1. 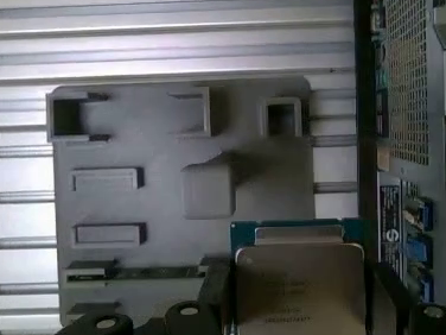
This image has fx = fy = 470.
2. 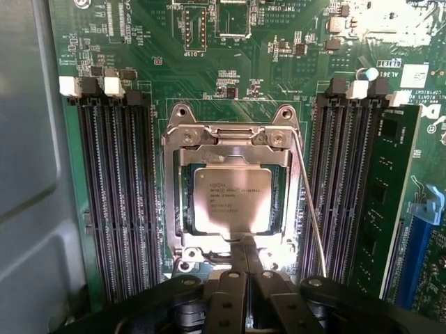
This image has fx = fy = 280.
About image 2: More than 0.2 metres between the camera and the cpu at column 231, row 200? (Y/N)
N

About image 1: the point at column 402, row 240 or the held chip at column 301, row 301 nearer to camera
the held chip at column 301, row 301

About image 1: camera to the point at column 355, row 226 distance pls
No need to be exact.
around 0.15 metres

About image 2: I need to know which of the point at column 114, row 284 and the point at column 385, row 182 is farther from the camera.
the point at column 114, row 284

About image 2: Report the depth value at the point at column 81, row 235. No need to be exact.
around 0.16 metres

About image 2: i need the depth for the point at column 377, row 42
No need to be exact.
around 0.14 metres

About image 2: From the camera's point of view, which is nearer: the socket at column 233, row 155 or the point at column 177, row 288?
the point at column 177, row 288

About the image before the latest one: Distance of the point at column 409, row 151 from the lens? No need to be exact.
around 0.28 metres

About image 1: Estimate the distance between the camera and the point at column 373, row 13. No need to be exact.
around 0.35 metres

